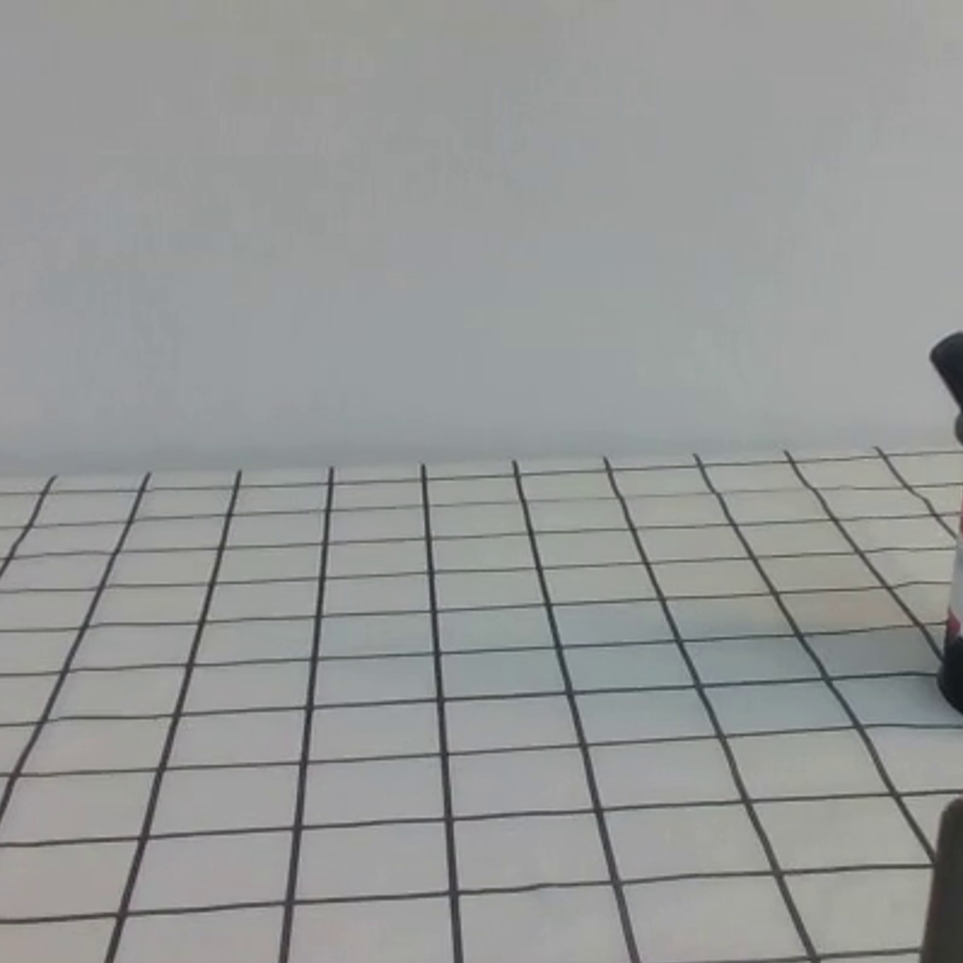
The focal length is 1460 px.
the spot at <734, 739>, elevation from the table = 0.0cm.
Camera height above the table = 25.9cm.
